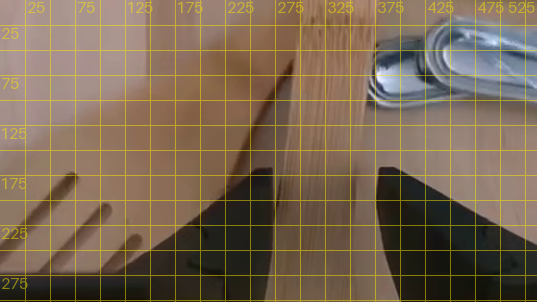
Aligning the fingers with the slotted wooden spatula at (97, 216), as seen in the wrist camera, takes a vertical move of 0.014 metres down.
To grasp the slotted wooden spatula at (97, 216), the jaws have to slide left.
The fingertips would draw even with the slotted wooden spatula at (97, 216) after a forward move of 0.006 metres.
